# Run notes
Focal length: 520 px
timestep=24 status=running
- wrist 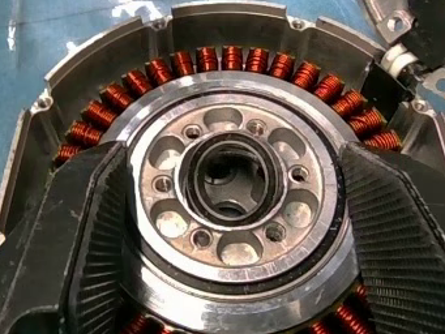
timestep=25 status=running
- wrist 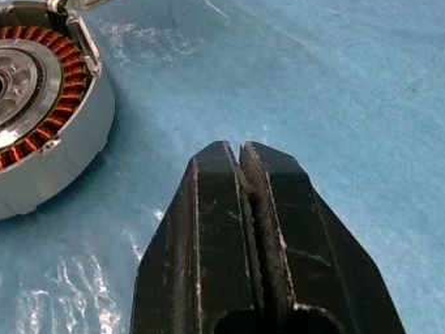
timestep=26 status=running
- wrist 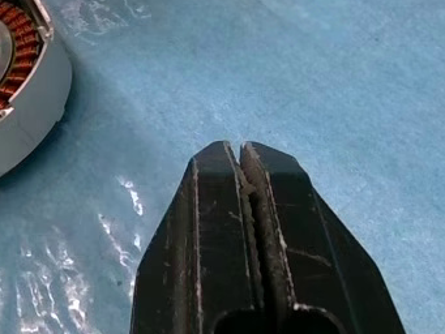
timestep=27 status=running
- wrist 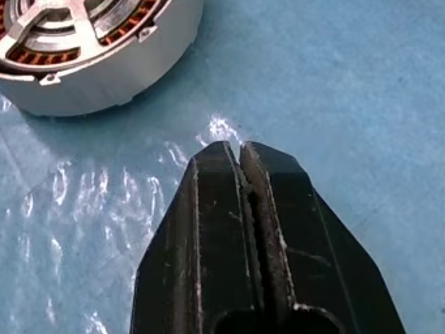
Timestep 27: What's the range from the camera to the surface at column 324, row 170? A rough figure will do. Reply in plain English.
17 cm or so.

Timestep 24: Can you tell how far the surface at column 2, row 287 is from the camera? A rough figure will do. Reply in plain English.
About 6 cm.

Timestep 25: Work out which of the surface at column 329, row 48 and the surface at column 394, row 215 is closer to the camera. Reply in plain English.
The surface at column 394, row 215 is the nearer one.

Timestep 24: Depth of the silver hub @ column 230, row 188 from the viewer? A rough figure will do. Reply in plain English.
About 11 cm from the camera.

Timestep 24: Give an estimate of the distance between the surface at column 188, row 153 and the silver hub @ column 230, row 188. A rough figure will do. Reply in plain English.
The distance is about 1 cm.

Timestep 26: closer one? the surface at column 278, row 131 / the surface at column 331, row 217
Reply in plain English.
The surface at column 331, row 217 is nearer the lens.

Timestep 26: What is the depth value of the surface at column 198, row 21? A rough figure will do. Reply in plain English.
Close to 21 cm.

